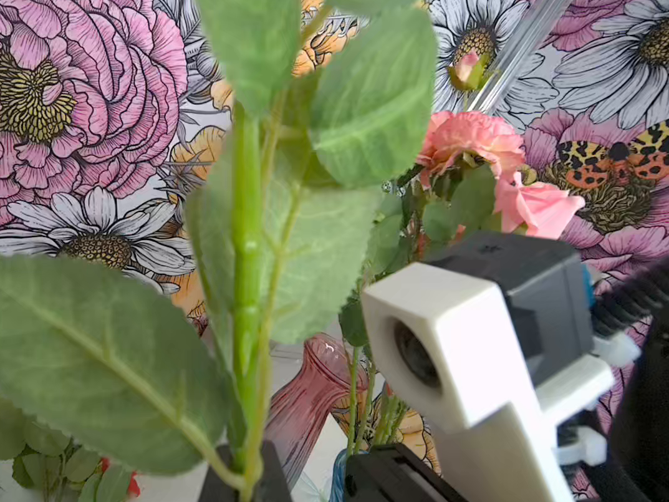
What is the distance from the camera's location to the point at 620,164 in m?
0.752

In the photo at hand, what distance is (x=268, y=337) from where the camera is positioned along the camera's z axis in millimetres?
82

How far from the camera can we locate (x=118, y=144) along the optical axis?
497 millimetres

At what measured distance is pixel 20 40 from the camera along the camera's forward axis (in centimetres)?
37.4

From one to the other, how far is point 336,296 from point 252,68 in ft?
0.149

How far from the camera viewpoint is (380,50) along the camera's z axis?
0.082m

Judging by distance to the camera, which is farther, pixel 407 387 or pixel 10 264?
pixel 407 387

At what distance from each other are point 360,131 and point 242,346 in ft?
0.148

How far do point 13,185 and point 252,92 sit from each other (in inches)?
20.74

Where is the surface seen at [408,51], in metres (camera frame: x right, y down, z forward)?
(0.013, -0.036, 0.084)

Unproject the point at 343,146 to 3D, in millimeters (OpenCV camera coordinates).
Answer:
(1, -19, 82)

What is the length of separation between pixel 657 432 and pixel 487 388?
90 mm

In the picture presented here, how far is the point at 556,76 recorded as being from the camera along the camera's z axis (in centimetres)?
83.2

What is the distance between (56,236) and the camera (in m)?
0.504

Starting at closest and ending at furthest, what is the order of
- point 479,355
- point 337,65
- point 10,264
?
point 10,264, point 337,65, point 479,355

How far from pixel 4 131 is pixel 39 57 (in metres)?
0.089

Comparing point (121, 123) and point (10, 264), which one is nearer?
point (10, 264)

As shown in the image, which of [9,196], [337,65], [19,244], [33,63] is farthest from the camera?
[19,244]

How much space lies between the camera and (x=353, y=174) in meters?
0.085

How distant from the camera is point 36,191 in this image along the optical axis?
45.9cm

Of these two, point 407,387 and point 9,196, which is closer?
point 407,387

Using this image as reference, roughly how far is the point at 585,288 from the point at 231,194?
0.089 metres

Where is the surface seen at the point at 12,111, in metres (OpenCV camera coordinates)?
(-0.357, -0.146, 0.400)
